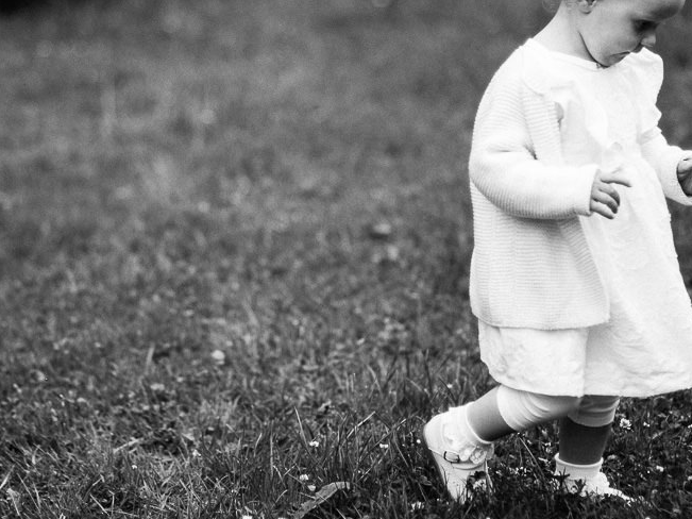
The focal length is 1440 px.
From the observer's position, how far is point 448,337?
14.9 feet

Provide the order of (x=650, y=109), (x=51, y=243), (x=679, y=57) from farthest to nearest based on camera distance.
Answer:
1. (x=679, y=57)
2. (x=51, y=243)
3. (x=650, y=109)

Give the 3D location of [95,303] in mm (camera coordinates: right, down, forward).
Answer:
(-837, 148, 4792)

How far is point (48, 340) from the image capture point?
14.8 ft

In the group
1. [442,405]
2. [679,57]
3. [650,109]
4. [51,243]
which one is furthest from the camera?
[679,57]

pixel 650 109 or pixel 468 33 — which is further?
pixel 468 33

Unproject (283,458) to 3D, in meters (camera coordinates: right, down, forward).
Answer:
(-0.17, 0.52, 3.85)

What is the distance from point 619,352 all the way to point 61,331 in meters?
1.98

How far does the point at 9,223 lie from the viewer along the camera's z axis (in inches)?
216

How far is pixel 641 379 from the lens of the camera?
3.34 meters

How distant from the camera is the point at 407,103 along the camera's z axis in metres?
6.69

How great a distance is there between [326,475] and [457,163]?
247 cm

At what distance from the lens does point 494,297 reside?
10.9 feet

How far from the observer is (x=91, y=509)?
12.0 ft

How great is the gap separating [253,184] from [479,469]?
2.44 m

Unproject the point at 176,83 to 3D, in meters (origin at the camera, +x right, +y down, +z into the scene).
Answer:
(-0.83, -0.87, 7.04)

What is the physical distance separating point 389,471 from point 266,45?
4.22 m

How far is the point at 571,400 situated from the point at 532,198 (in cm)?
55

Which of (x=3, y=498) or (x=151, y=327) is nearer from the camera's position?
(x=3, y=498)

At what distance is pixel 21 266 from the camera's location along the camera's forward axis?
16.8 ft

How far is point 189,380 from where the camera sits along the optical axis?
4.31m

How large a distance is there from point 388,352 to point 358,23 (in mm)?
3820
